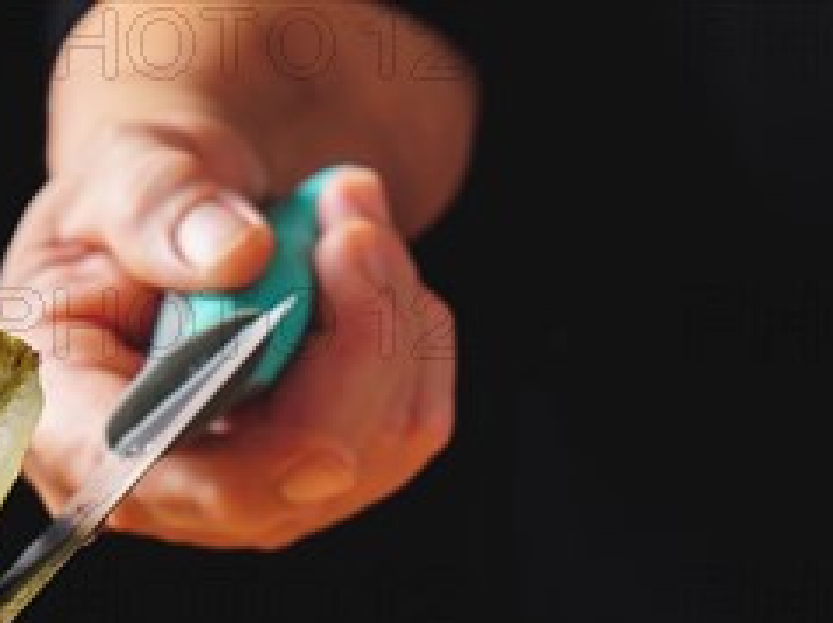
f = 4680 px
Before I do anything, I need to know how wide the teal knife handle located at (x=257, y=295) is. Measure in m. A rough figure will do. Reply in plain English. The teal knife handle located at (x=257, y=295) measures 0.03 m across.
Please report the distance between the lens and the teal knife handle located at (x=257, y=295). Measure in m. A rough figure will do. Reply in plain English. The z-distance from the camera to the teal knife handle located at (x=257, y=295) is 0.87 m.
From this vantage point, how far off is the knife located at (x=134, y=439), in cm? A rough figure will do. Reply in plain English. From where the picture was taken, the knife located at (x=134, y=439) is about 76 cm away.
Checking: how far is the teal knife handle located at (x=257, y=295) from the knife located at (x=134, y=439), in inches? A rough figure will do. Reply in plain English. The 3D distance between the teal knife handle located at (x=257, y=295) and the knife located at (x=134, y=439) comes to 5 in.
